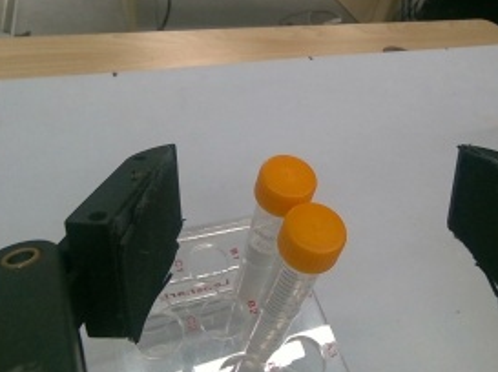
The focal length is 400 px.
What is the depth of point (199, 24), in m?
1.746
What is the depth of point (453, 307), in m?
0.250
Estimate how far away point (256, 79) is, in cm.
38.0
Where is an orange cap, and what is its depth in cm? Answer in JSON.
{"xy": [311, 236], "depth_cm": 12.2}
